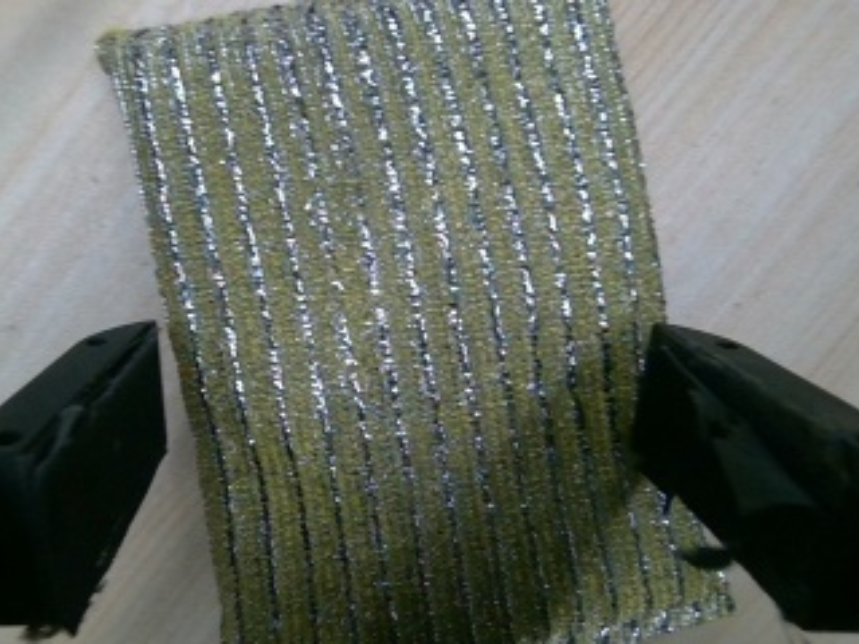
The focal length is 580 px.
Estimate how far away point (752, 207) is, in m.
0.117
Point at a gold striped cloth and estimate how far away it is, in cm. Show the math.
Location: (385, 140)
Endpoints: (183, 374), (657, 280)
Size in the image = √((657 − 183)² + (374 − 280)²) = 483 px
Real size ≈ 8.5 cm
Distance = focal length × real size ÷ size in the image = 580 × 8.5 ÷ 483 = 10.2 cm
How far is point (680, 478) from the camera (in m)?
0.081
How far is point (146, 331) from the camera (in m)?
0.092
